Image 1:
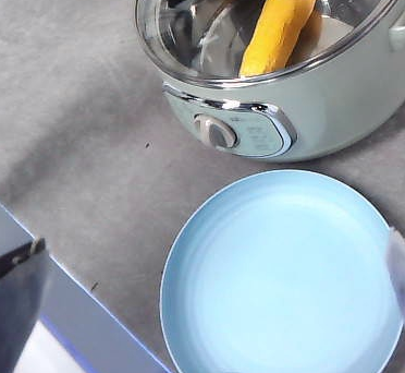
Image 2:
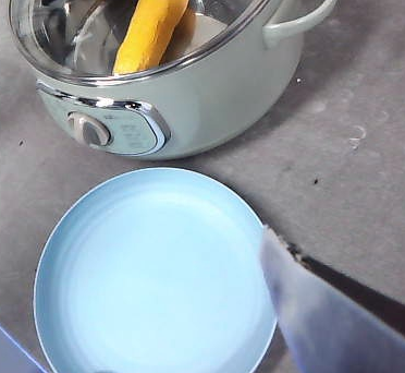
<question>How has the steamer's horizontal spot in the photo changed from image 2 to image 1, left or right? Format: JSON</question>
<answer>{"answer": "right"}</answer>
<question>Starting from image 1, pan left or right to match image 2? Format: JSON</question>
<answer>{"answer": "right"}</answer>
